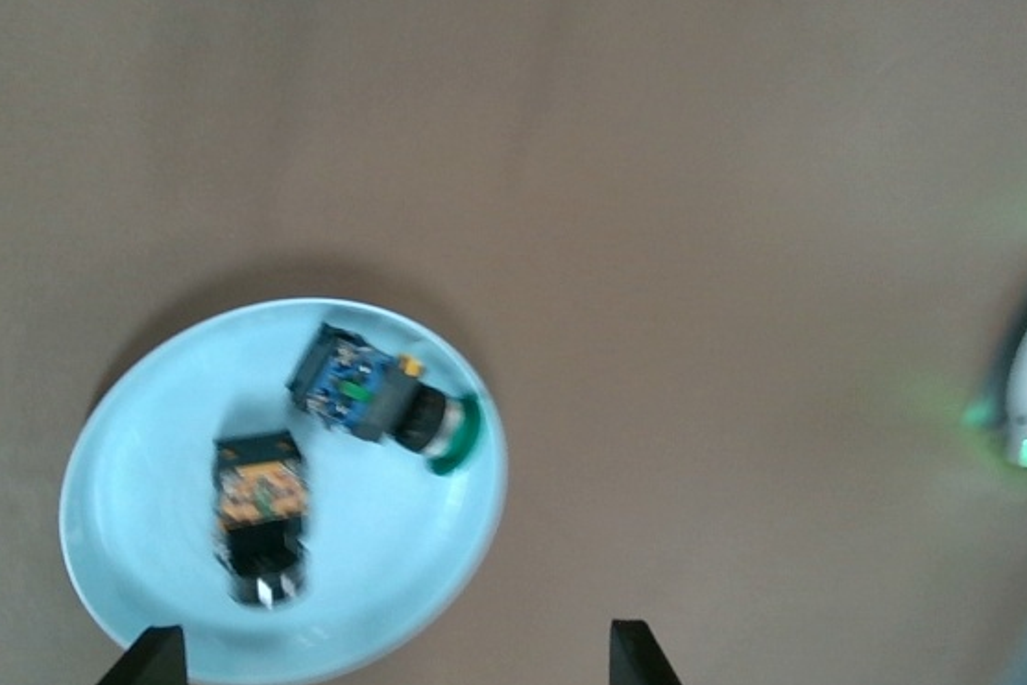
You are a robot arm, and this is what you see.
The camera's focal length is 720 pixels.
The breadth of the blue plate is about nineteen centimetres.
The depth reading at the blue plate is thirty-five centimetres.
